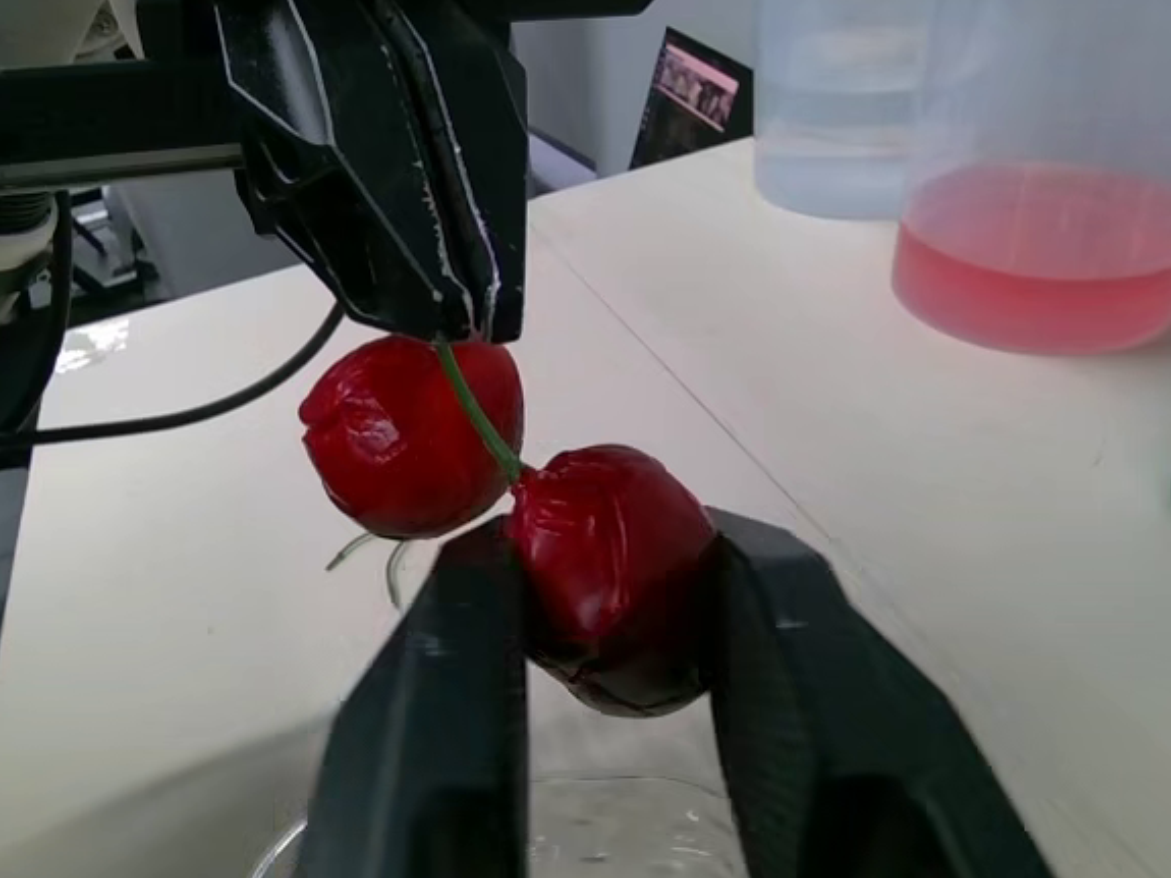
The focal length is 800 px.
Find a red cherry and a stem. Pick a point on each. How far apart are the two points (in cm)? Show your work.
Red cherry: pixel (609, 534), depth ≈ 8.1 cm
Stem: pixel (491, 441), depth ≈ 9.6 cm
Offset in the image plane ≈ 1.6 cm
Depth offset = 9.6 - 8.1 = 1.5 cm
Straight-line distance = √(offset in the image plane² + depth offset²) = √(1.6² + 1.5²) = 2.2 cm
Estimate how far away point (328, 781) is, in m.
0.062
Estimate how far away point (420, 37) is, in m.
0.083
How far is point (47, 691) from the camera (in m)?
0.373
